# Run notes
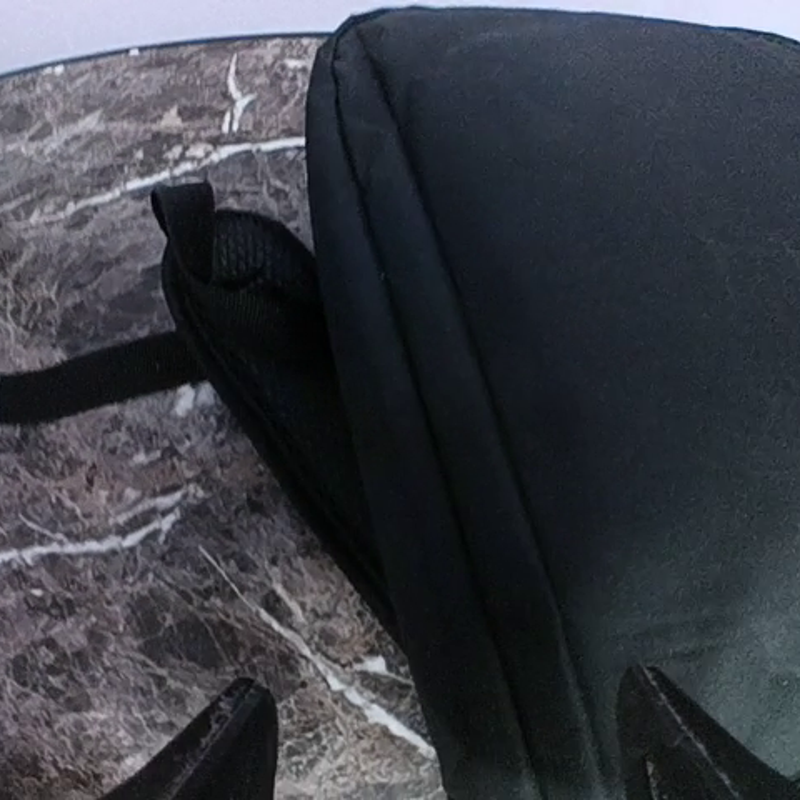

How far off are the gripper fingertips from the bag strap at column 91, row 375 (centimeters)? 20.3
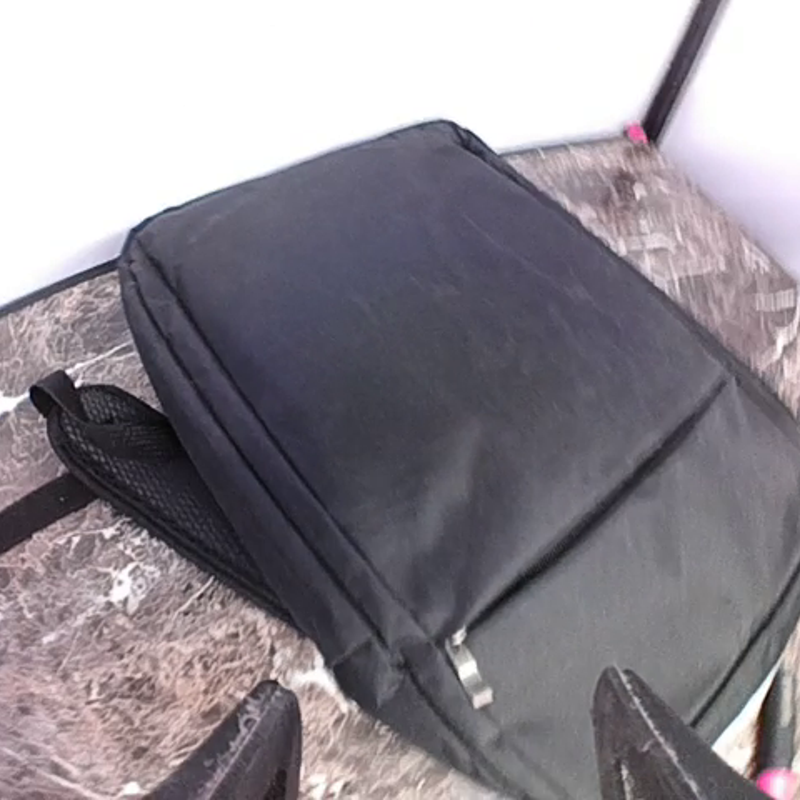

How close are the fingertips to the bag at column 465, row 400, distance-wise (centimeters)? 17.8
